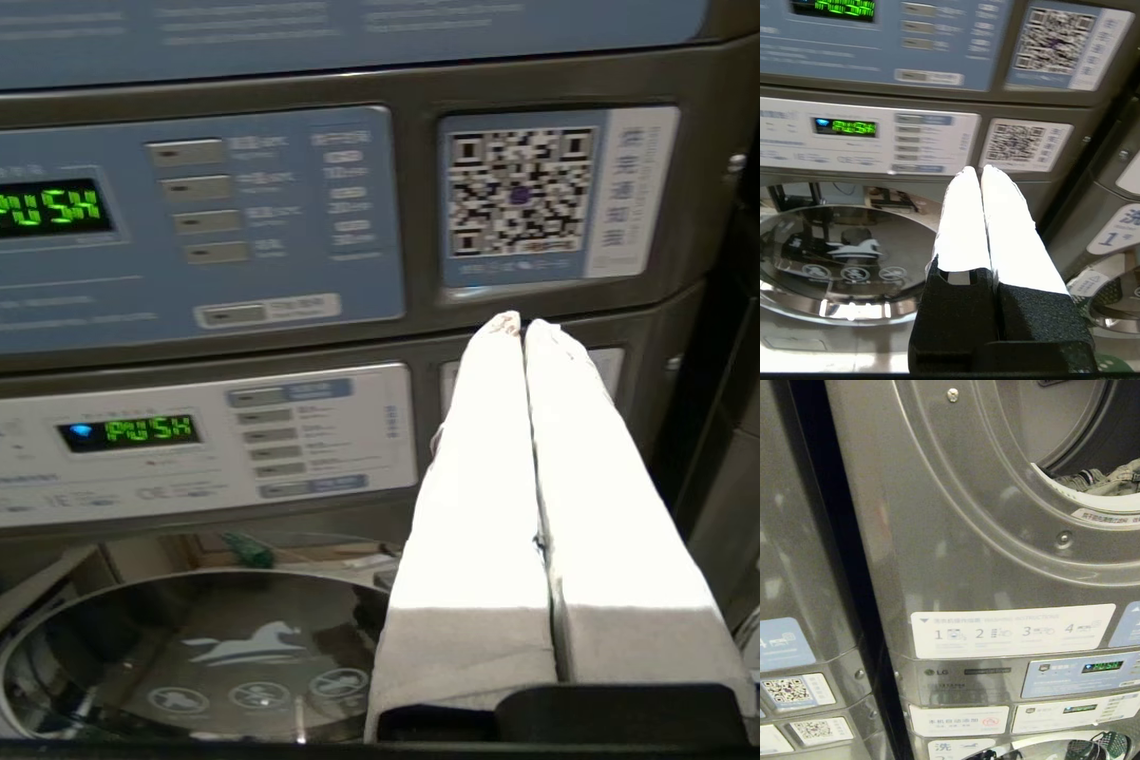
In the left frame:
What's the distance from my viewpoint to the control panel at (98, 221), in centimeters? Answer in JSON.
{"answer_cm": 29.2}
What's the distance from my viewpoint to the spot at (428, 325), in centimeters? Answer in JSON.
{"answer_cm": 34.0}
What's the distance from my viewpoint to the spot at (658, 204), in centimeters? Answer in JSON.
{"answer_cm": 30.3}
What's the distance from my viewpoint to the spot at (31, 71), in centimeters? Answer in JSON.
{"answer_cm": 25.2}
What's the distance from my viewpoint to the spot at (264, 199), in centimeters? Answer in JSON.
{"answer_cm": 28.6}
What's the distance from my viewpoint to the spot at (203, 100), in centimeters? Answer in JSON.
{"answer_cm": 25.9}
